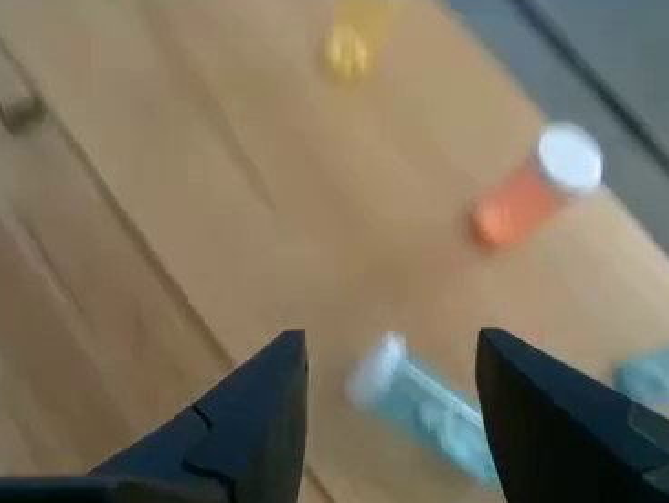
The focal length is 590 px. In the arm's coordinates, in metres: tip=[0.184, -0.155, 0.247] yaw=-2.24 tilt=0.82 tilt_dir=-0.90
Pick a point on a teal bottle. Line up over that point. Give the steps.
Teal bottle: at (424, 405)
Spot straight below the gripper: (297, 437)
Error right in the picture ≈ 0.046 m
Error up in the picture ≈ 0.012 m
Picture right, in the arm's axes = (cos(yaw), sin(yaw)) = (cos(-2.24), sin(-2.24)) = (-0.620, -0.784)
Picture up, in the arm's axes = (-sin(yaw), cos(yaw)) = (0.784, -0.620)
Move = error right × picture right + error up × picture up = 0.046 × (-0.620, -0.784) + 0.012 × (0.784, -0.620) = (-0.019, -0.044) m
Goal = tip + move = (0.184, -0.155) + (-0.019, -0.044) = (0.165, -0.199) m
Distance to move = √((-0.019)² + (-0.044)²) = 0.048 m
Lined up before the move (within 0.02 m)? 0.048 ≥ 0.02, so no
